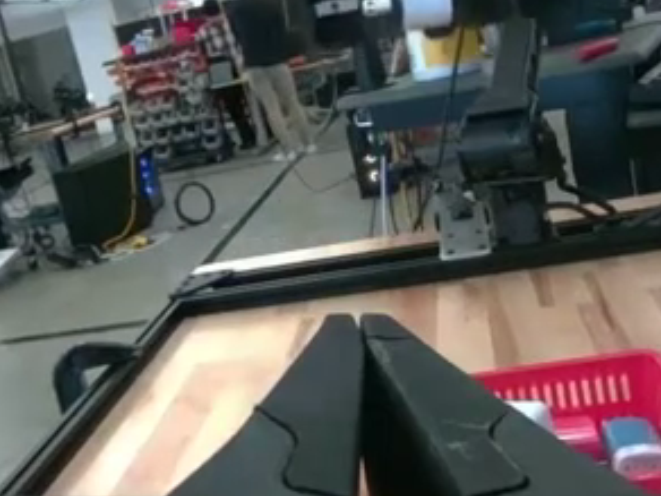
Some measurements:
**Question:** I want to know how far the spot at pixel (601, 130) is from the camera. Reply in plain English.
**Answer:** The camera is separated from the spot at pixel (601, 130) by 98.9cm.

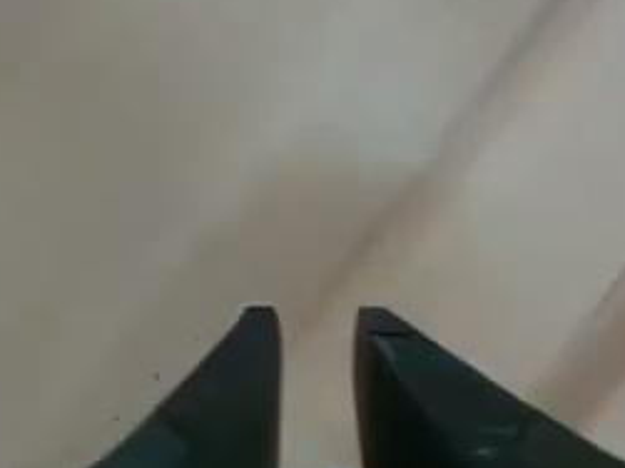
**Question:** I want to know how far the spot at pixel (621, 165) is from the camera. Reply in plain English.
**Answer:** The camera is separated from the spot at pixel (621, 165) by 20.2cm.

